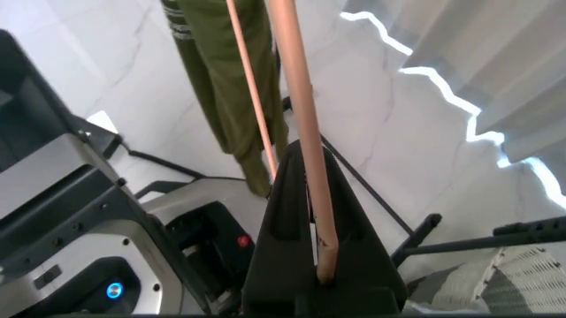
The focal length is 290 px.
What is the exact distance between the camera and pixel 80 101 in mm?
1172

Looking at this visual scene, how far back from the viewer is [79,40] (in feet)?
4.21

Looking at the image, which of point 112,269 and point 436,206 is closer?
point 112,269

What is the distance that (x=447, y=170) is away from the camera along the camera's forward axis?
1.16 m

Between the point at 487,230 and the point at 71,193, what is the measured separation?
51.42 inches

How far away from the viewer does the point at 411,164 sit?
1161 mm

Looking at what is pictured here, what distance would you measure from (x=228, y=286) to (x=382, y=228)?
60.1cm

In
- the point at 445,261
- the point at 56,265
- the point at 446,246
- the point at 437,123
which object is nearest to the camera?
the point at 56,265

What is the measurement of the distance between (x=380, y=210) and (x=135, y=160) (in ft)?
3.15

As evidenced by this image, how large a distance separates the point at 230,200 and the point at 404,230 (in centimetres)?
67.2

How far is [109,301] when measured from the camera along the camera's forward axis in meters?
0.31

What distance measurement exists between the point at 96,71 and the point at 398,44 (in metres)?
1.37

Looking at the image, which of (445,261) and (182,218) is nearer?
(182,218)

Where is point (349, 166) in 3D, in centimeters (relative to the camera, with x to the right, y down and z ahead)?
(27.5, 2.8, 114.1)

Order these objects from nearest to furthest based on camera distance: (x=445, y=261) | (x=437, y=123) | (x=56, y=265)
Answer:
(x=56, y=265)
(x=445, y=261)
(x=437, y=123)

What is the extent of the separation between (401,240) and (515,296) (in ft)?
1.20

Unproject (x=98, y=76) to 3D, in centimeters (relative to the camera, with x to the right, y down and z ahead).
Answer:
(-78.8, -36.0, 122.1)

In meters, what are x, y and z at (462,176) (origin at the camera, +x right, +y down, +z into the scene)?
(0.745, 0.069, 1.154)

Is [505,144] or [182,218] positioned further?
[505,144]

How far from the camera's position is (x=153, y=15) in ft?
4.49

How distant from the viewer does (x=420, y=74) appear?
1.31 meters

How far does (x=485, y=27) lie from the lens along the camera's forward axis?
1.02 m

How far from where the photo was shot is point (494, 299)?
2.590 ft
